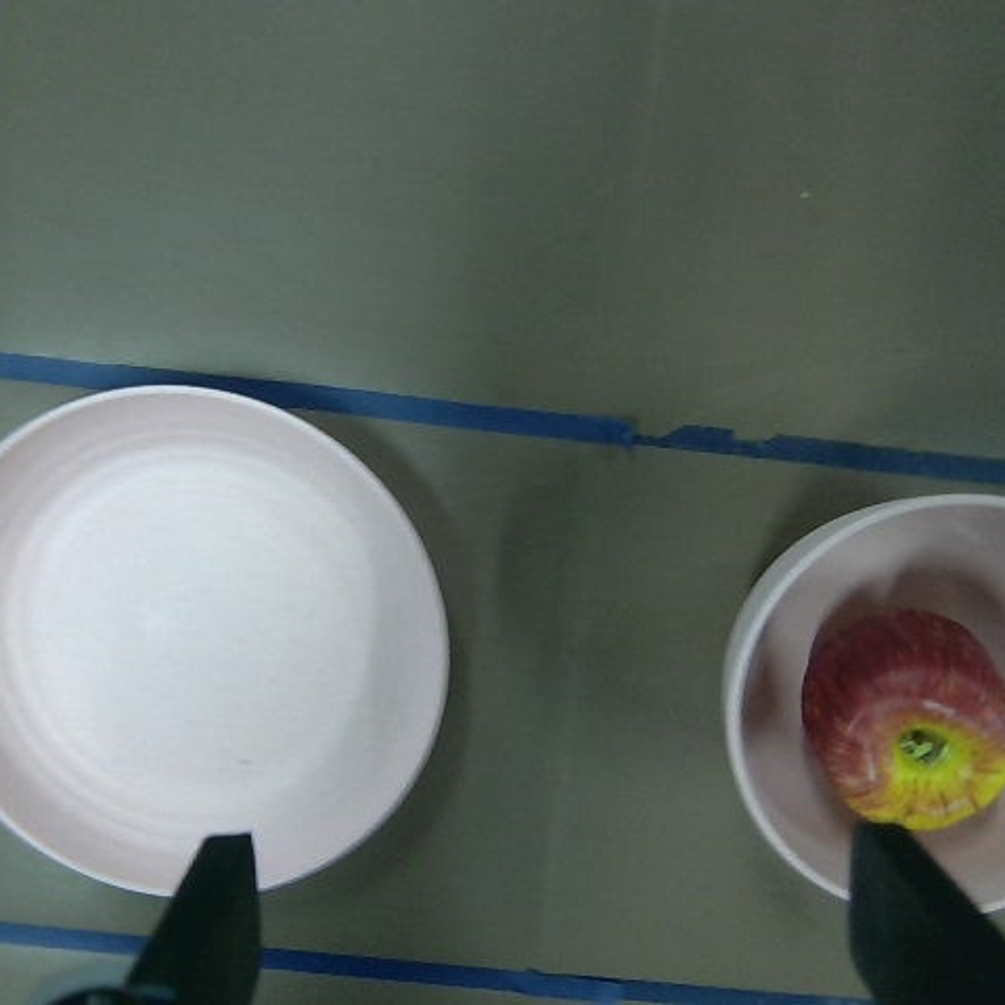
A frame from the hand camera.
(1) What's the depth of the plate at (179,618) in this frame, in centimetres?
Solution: 38.7 centimetres, roughly.
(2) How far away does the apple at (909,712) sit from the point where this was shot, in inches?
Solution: Maybe 13.6 inches.
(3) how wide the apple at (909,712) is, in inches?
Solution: Close to 2.8 inches.
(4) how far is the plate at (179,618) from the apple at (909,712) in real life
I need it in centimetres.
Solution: Somewhere around 27.8 centimetres.
